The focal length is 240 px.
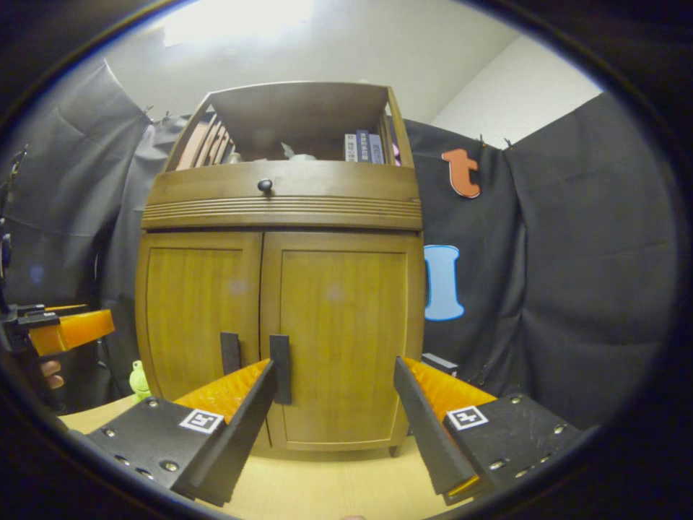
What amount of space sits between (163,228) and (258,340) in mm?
305

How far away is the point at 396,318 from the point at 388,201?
234 millimetres

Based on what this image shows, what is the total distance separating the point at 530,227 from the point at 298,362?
105.2cm

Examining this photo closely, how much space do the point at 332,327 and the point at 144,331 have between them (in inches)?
14.63

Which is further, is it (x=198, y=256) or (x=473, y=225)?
(x=473, y=225)

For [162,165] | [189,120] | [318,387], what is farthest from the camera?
[162,165]

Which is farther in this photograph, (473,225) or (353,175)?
(473,225)

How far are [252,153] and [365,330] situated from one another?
37.34 inches

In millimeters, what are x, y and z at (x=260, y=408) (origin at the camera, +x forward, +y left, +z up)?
(102, 49, -98)

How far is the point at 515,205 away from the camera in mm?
847

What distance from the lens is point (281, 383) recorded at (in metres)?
0.32

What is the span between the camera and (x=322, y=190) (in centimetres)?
39.3

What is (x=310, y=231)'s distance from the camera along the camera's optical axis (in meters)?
0.38

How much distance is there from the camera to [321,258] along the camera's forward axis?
37.3 cm

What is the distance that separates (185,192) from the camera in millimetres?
358

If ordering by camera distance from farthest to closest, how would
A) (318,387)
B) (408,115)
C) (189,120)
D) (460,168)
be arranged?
(408,115) > (460,168) > (189,120) > (318,387)

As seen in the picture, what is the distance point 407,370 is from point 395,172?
0.41 m

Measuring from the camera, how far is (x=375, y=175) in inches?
16.33

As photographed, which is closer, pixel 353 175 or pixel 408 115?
pixel 353 175

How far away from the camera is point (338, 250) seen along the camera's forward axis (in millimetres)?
377

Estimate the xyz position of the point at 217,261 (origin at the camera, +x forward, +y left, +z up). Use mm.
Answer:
(347, 217, -2)

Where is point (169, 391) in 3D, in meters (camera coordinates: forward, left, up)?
(0.283, 0.349, -0.297)

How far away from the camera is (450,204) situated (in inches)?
37.76
